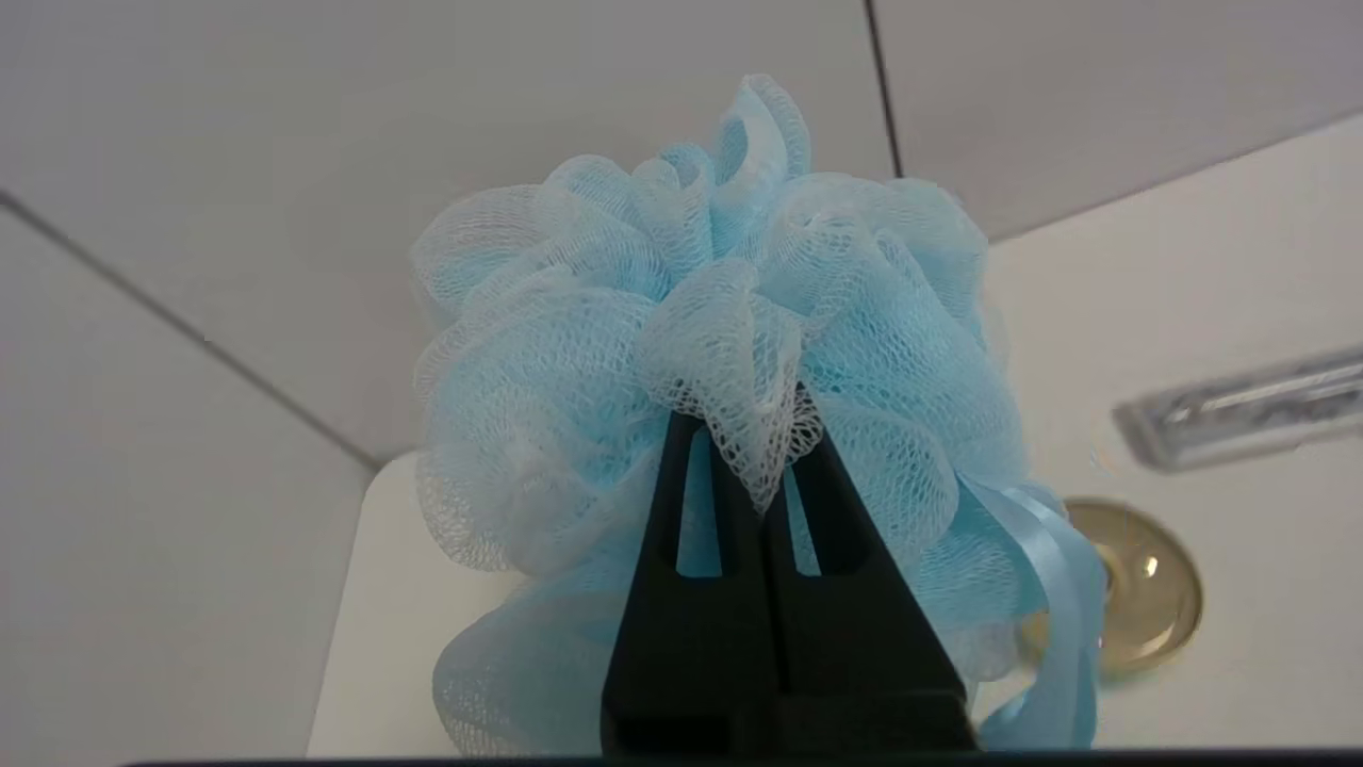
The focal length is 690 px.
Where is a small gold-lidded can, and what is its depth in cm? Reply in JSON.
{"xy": [1152, 610], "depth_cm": 23.9}
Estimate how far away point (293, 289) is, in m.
0.388
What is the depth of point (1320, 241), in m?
0.334
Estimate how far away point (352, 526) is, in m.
0.474
